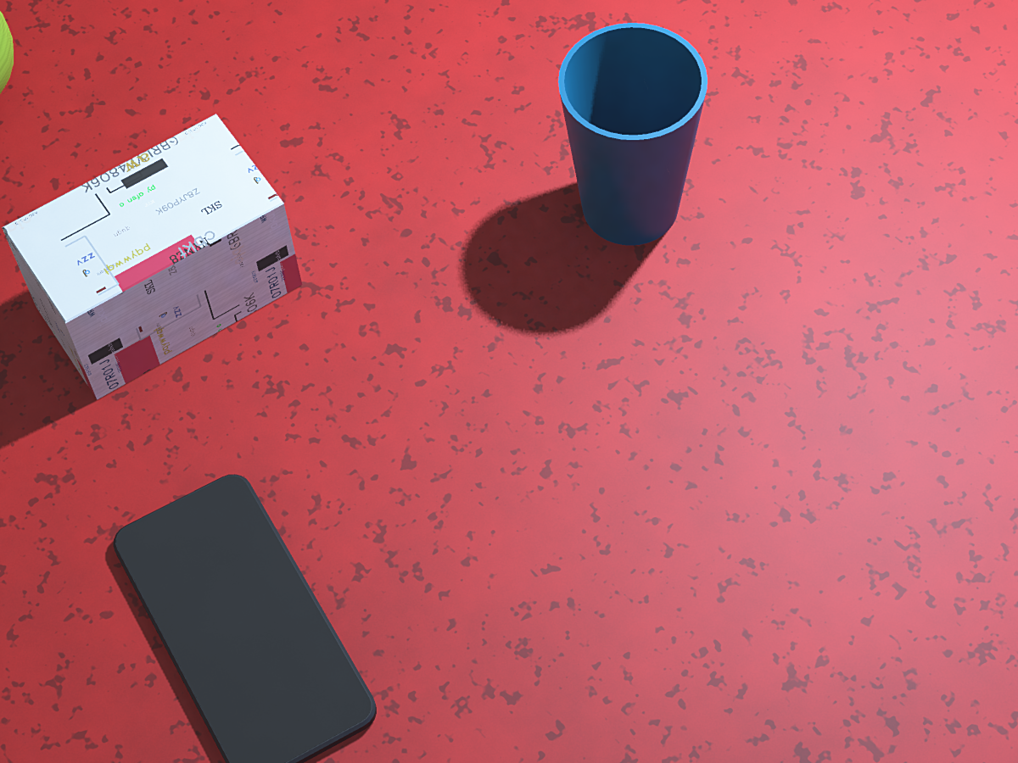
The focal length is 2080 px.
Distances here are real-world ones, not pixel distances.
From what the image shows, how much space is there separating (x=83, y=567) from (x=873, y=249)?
1.490 ft

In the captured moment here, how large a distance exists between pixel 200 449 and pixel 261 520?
59mm

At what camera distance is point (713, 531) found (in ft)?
3.456

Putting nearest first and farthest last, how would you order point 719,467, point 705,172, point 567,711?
point 567,711 → point 719,467 → point 705,172

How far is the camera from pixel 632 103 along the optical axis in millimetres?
1126

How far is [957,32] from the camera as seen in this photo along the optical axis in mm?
1212

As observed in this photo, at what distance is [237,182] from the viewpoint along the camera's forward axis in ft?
3.545

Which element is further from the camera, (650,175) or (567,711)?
(650,175)

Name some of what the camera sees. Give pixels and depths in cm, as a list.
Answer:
- box (156, 254): 105.9 cm
- phone (243, 626): 102.8 cm

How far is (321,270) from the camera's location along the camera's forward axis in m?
1.144

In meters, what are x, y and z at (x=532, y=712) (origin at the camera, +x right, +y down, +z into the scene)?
(0.011, 0.160, 1.008)

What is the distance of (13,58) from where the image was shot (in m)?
1.192

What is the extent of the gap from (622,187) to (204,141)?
0.221 meters

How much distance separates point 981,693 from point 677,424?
207mm

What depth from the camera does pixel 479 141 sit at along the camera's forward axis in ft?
3.889

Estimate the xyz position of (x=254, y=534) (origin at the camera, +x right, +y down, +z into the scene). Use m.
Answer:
(-0.129, 0.077, 1.054)

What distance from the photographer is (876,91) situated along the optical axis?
119.2cm

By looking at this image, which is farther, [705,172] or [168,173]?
[705,172]
